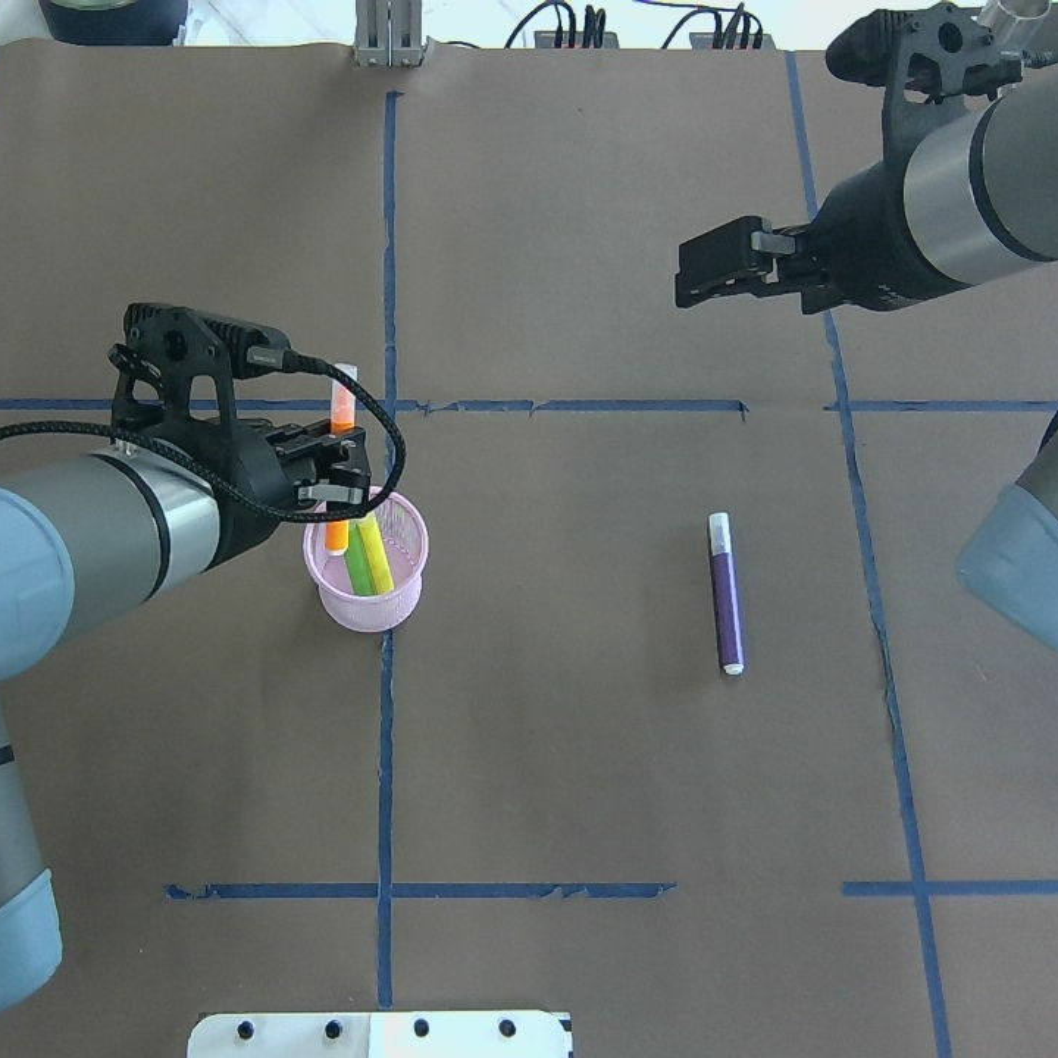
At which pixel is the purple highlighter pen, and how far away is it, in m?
(729, 606), 0.827 m
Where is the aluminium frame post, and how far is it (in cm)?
(388, 33), 99.3 cm
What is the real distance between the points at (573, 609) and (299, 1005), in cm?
36.0
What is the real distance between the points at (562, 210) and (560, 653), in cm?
42.9
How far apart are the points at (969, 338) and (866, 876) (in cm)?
49.1
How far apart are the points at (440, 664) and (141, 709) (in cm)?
23.6
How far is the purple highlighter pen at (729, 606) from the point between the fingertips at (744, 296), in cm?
27.7
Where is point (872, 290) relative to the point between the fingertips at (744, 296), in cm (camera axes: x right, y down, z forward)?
2.0, 2.8, -13.6
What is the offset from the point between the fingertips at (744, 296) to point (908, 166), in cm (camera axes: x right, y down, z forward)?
1.7, -1.8, -18.1
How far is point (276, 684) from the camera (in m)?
0.813
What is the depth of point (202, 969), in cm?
73.7
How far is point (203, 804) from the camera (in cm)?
77.9
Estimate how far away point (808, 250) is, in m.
0.535
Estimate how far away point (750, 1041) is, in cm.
72.4
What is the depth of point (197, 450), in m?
0.502
